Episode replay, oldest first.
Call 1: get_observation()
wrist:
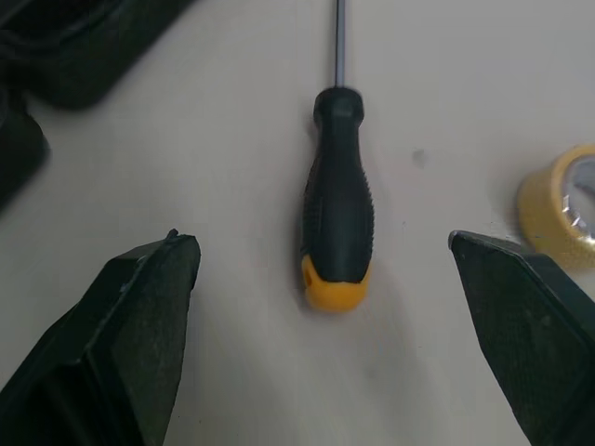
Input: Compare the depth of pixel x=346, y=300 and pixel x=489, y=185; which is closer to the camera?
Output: pixel x=346, y=300
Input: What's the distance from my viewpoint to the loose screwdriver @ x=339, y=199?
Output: about 10.9 centimeters
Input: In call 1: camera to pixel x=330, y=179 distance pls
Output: about 11.3 centimeters
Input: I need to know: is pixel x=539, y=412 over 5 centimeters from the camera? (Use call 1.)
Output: yes
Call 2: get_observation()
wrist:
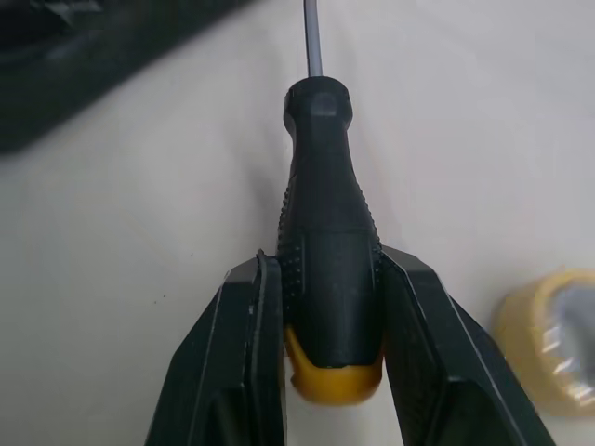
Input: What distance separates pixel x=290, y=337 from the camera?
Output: about 7.7 centimeters
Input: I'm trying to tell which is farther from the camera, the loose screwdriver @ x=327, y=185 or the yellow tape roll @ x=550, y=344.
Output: the yellow tape roll
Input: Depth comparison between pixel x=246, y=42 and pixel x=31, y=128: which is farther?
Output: pixel x=246, y=42
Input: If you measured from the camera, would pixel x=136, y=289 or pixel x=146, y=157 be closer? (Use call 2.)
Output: pixel x=136, y=289
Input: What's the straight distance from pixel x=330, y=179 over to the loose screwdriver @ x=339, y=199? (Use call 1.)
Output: about 0.8 centimeters
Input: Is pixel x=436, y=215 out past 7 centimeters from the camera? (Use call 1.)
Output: yes
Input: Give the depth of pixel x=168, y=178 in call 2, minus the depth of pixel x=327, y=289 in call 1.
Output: 2.2 centimeters
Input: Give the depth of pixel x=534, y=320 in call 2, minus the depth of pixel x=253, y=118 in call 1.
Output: -3.4 centimeters
